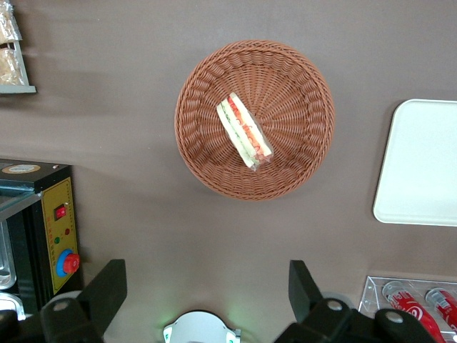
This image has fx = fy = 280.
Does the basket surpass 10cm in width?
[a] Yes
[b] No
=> a
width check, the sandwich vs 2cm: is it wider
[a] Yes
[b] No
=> a
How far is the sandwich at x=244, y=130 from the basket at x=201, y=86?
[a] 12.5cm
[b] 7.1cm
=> a
